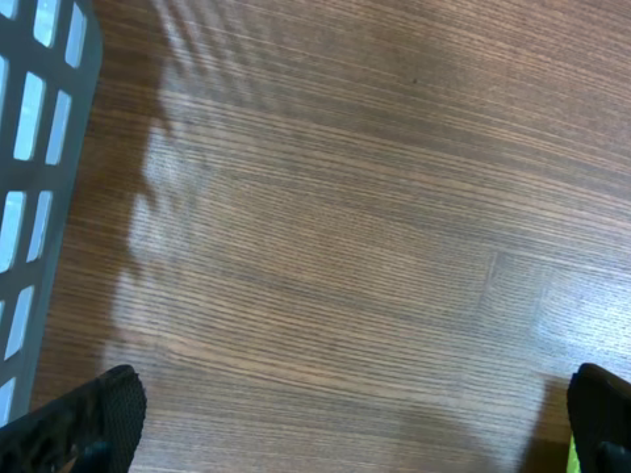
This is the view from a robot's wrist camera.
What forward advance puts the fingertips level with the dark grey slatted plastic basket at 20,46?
0.079 m

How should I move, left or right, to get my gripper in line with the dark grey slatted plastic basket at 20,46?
left

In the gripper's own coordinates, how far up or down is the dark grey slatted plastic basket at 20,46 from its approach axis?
up 0.068 m

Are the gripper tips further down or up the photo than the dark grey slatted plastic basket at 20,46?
down

